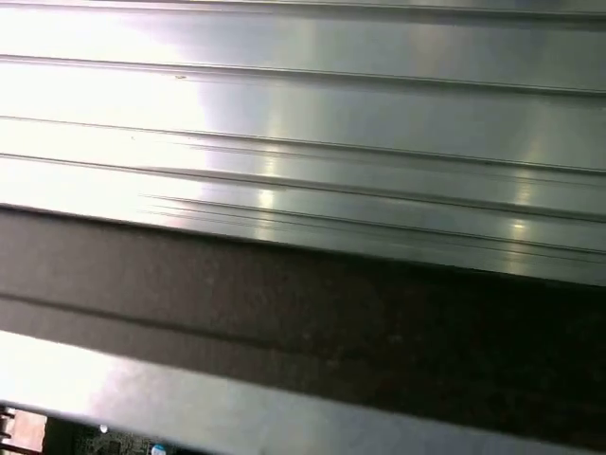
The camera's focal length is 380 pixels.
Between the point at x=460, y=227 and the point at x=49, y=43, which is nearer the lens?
The closer one is the point at x=460, y=227.
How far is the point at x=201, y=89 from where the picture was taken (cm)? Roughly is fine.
22 centimetres, roughly.
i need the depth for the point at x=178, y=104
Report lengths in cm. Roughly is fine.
The depth is 22 centimetres.
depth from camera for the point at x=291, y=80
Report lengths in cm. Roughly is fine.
Estimated at 21 centimetres.
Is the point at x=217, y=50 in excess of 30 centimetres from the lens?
no
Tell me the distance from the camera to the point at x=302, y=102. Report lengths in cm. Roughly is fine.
I'd say 21 centimetres.
